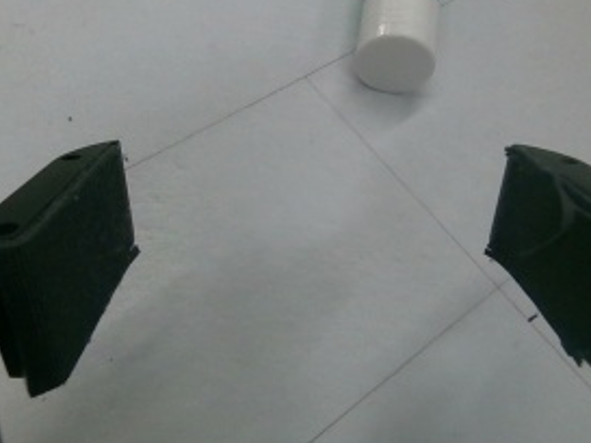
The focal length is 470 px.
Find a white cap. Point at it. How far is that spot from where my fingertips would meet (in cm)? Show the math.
Where the fingertips would meet: at (302, 193), depth: about 10.8 cm
White cap: at (397, 35), depth: about 14.1 cm
Forward = object depth - fingertip depth = 14.1 - 10.8 = 3.3 cm
Right of the fingertips: about 3.0 cm
Down from the fingertips: about -4.9 cm
Distance = sqrt(forward^2 + right^2 + down^2) = sqrt(3.3^2 + 3.0^2 + (-4.9)^2) = 6.6 cm
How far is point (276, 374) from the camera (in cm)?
12.0
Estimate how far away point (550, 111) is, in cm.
16.3
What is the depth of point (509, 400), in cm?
12.0
